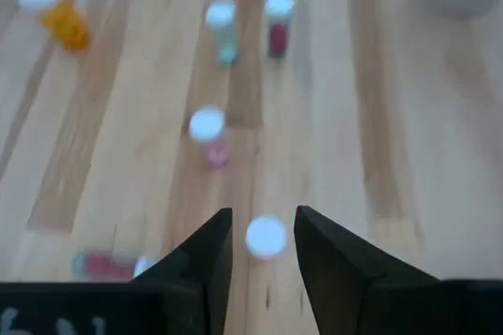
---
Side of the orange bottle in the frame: left.
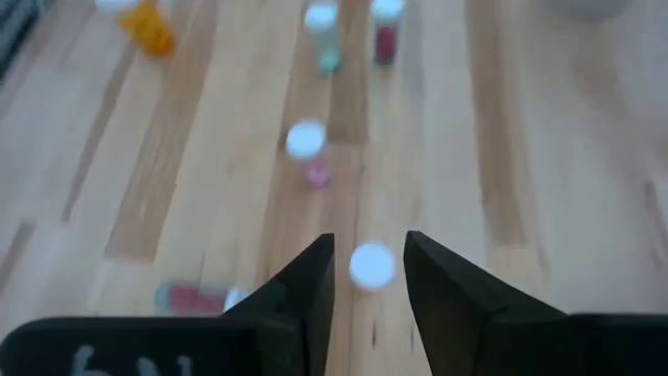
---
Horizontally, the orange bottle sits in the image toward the left.
